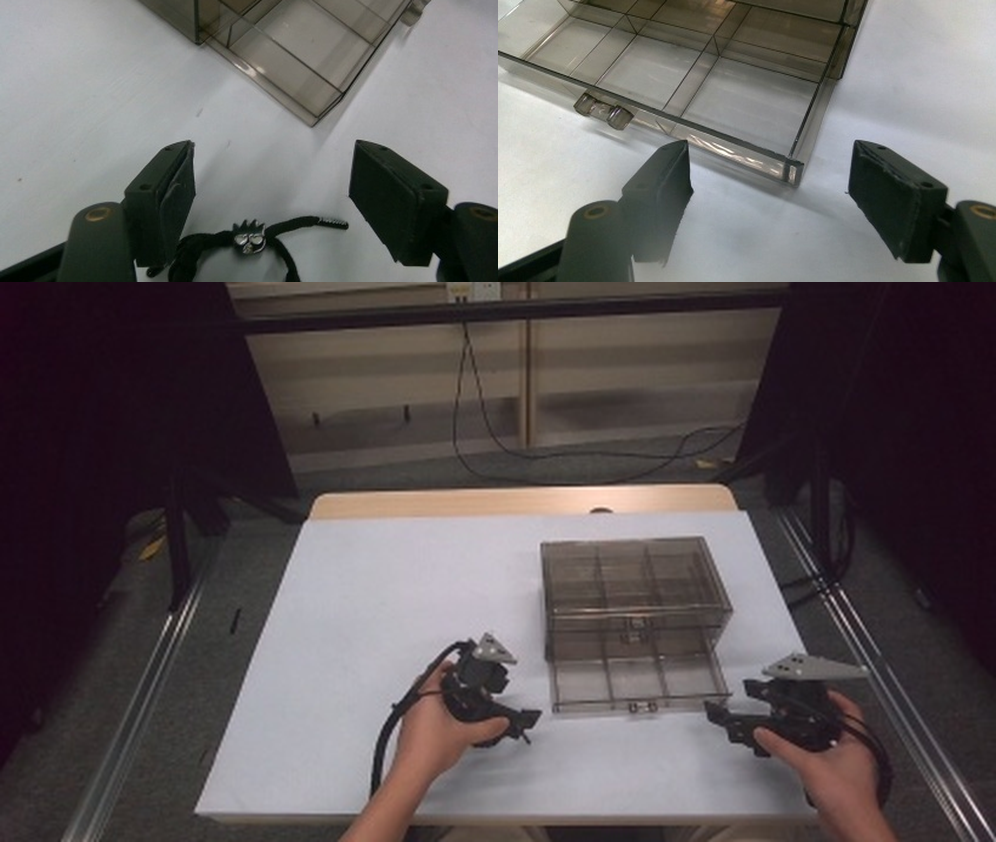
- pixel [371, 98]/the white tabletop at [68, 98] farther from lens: pixel [371, 98]
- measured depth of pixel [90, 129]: 12.4 cm
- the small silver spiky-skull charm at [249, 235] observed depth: 11.1 cm
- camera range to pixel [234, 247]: 11.5 cm
